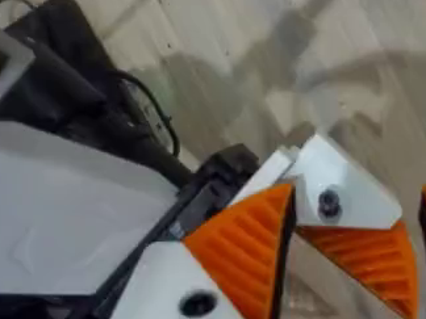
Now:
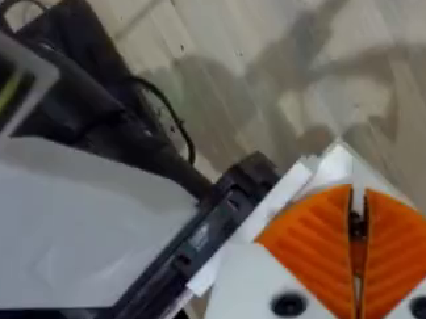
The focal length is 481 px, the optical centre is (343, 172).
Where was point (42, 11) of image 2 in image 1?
[30, 9]
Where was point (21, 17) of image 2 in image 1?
[8, 15]
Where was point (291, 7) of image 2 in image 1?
[276, 7]
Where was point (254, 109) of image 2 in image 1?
[240, 107]
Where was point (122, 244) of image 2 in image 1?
[102, 232]
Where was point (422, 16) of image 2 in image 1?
[405, 16]
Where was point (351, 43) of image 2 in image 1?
[336, 43]
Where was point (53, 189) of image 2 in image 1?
[31, 174]
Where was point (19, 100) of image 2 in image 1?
out of view
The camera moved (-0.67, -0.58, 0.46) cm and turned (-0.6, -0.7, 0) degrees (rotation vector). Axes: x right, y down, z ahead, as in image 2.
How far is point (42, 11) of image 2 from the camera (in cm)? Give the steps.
Same point in image 1: (30, 9)
Lens distortion: small
Without the rotation = (30, 9) rotated by (0.6, 0.7, 0) degrees = (37, 5)
Shift in y = 5 - 11 = -6 px, too small to triangulate
Depth by eye: about 37.1 cm
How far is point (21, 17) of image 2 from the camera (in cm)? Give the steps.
Same point in image 1: (8, 15)
Lens distortion: small
Without the rotation = (8, 15) rotated by (0.6, 0.7, 0) degrees = (16, 11)
Shift in y = 11 - 17 = -6 px, too small to triangulate
Depth by eye: about 37.5 cm
